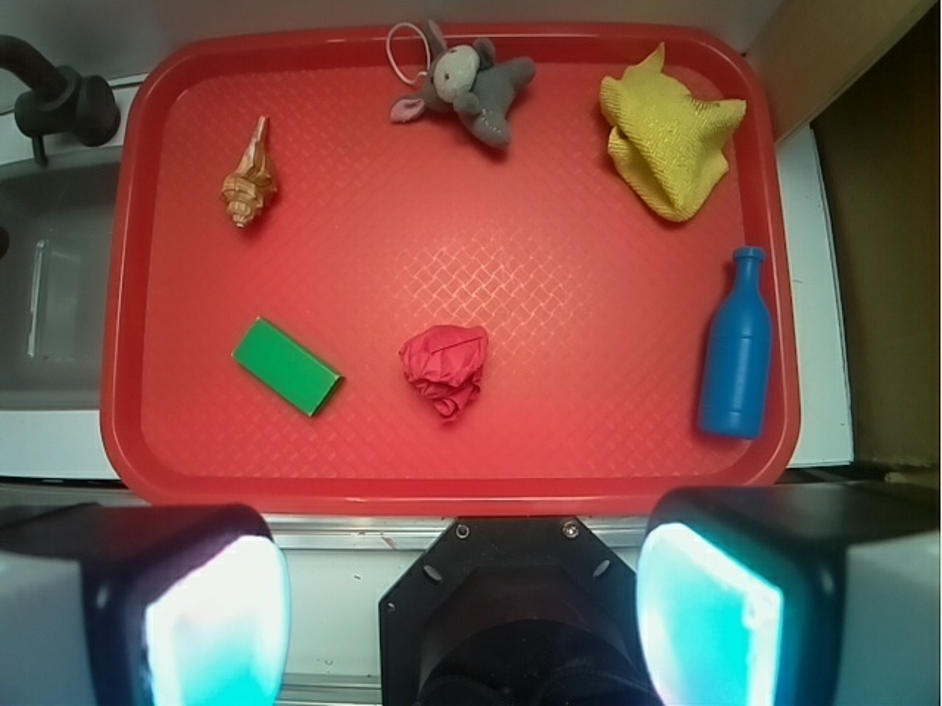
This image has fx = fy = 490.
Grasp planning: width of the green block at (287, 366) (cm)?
3.2 centimeters
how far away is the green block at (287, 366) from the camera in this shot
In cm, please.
28.8 centimeters
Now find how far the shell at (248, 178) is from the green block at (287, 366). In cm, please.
11.5 centimeters
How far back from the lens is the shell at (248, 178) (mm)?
284 millimeters
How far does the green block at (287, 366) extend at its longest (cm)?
6.3 centimeters
